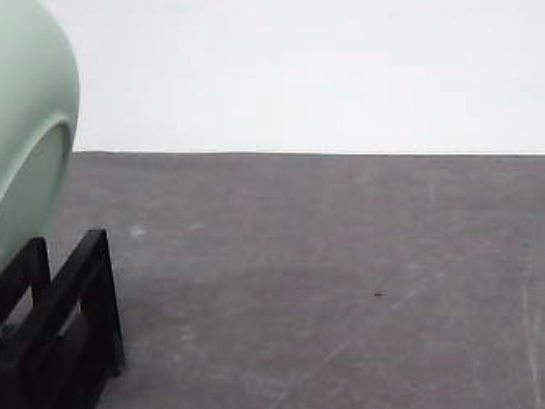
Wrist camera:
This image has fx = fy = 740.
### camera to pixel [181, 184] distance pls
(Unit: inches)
25.9

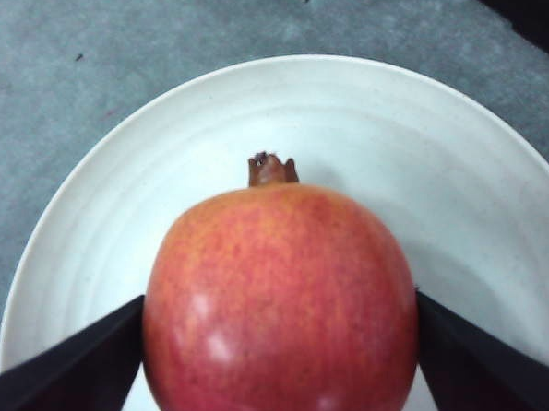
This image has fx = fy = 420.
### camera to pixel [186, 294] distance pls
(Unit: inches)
3.6

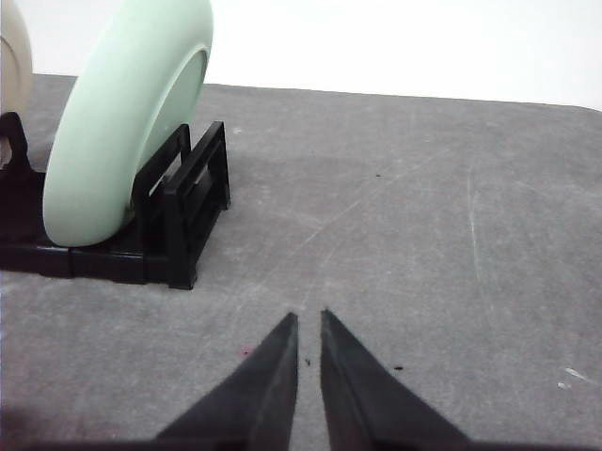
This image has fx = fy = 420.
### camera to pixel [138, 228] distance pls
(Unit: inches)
11.0

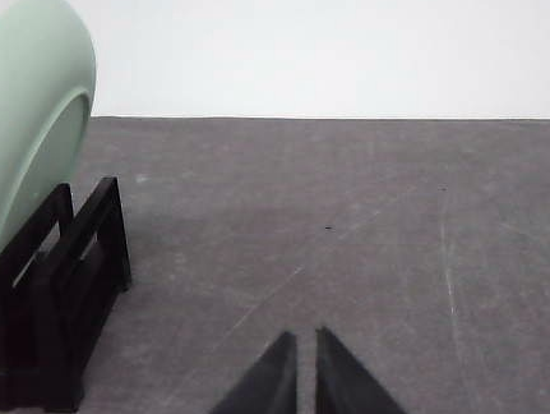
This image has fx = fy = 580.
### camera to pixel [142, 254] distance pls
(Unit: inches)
17.2

